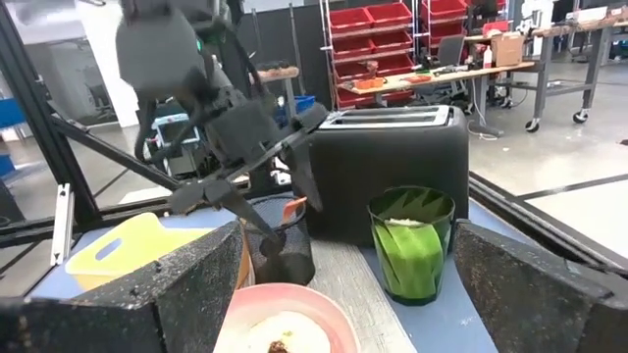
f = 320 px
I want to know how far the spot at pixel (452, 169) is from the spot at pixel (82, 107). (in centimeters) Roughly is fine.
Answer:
Around 506 centimeters.
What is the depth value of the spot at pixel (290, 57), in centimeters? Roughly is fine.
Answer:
Around 372 centimeters.
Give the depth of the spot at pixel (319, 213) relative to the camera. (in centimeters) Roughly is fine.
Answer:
Around 46 centimeters.
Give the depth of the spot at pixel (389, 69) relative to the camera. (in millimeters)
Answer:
Around 3935 millimeters.
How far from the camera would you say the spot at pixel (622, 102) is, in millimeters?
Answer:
Around 3559 millimeters.
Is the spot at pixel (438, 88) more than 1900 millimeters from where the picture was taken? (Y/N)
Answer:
Y.
